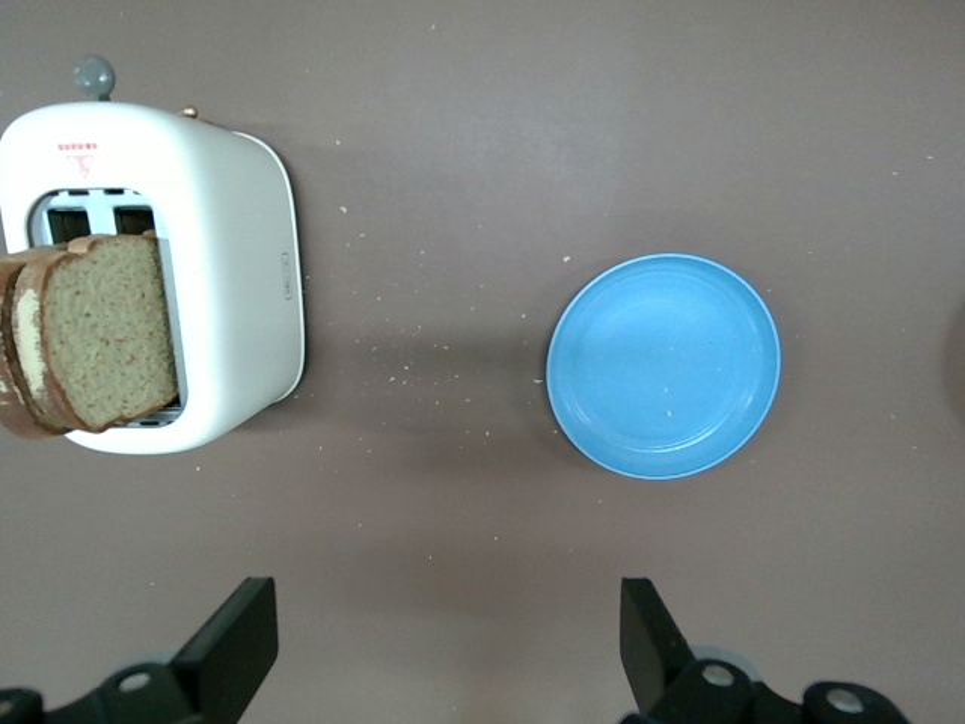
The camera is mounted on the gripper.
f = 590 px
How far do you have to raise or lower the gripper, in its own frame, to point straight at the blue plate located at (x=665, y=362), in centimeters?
up: 3.7 cm
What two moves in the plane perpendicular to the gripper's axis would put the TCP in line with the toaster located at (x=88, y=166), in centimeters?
left: 22.6 cm; up: 16.5 cm
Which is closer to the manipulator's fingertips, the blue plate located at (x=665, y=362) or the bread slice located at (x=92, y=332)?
the bread slice
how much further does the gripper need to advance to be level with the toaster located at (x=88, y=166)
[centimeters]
~19.2 cm
